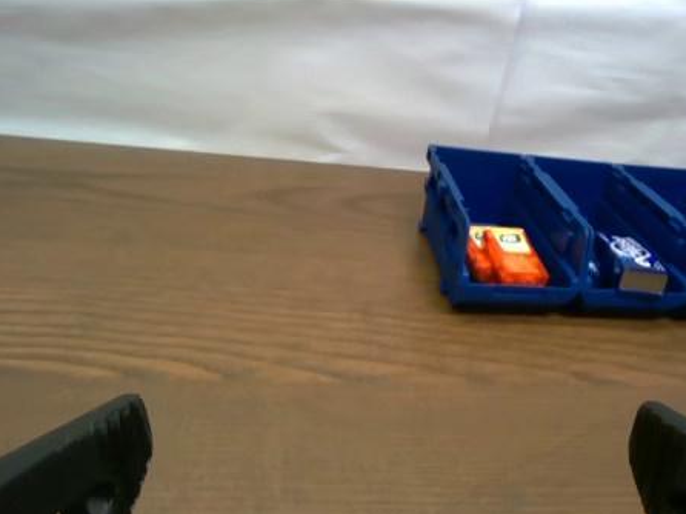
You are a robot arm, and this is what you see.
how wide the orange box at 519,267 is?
Around 4.0 centimetres
